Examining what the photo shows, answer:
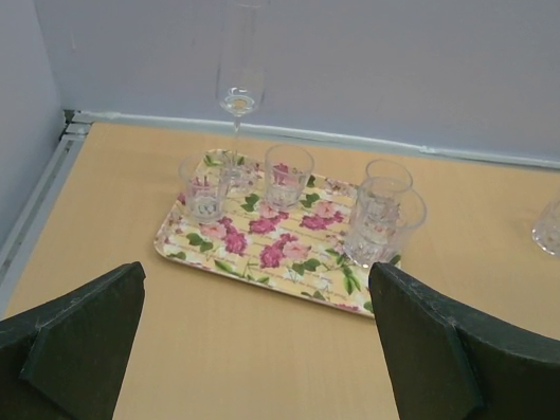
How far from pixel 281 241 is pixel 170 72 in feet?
1.059

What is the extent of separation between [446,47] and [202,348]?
1.774 feet

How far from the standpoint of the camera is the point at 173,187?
1.873 ft

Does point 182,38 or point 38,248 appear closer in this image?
point 38,248

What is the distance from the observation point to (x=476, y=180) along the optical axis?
0.693 meters

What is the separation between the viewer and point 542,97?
2.250 feet

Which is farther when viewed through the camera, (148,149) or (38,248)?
(148,149)

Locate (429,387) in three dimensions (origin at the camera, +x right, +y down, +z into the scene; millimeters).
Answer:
(35, 42, 96)

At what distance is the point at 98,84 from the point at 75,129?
0.081 m

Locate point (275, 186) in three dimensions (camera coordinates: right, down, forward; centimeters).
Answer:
(-0.6, -3.0, 54.2)

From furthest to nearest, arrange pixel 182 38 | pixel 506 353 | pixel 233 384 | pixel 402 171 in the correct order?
1. pixel 182 38
2. pixel 402 171
3. pixel 233 384
4. pixel 506 353

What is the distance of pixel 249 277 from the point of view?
483 millimetres

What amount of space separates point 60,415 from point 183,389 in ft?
1.063

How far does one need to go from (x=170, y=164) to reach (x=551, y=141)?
2.184 feet

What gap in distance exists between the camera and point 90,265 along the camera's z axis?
0.465 metres

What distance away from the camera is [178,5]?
568mm

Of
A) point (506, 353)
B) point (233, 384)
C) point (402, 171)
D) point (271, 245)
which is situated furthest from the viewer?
point (402, 171)

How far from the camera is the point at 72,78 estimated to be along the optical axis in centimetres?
64.1

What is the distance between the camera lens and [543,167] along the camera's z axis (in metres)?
0.772

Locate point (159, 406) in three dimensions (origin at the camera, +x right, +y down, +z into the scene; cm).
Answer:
(-11.2, 18.2, 37.2)

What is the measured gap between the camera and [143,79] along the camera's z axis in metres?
0.647

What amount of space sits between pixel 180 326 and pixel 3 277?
0.707 ft

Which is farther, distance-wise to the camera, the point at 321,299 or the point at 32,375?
the point at 321,299
